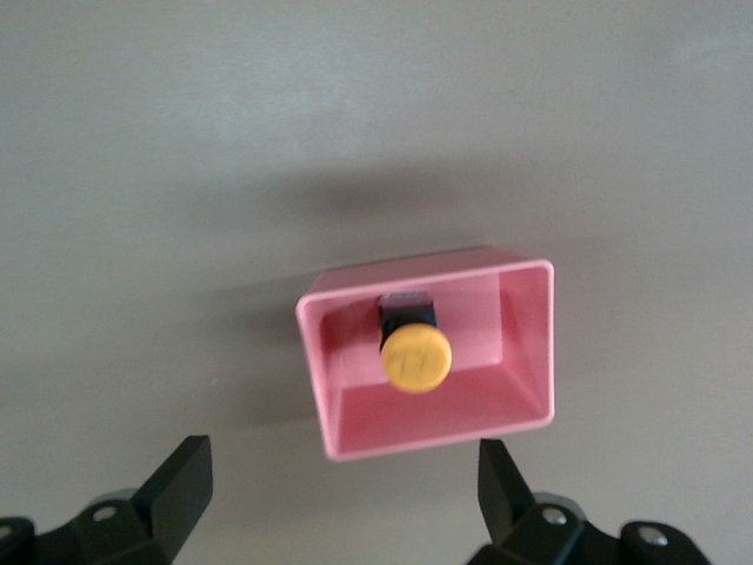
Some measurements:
<question>For the part of the pink bin at pixel (492, 294) to be kept by the crop, which half of the frame should be trimmed off, left or right?
a: right
b: left</question>
<answer>b</answer>
<question>Taking x to grow rightward, would the offset dx = x_object - x_centre for the pink bin at pixel (492, 294) be negative or positive?
a: positive
b: negative</question>
<answer>a</answer>
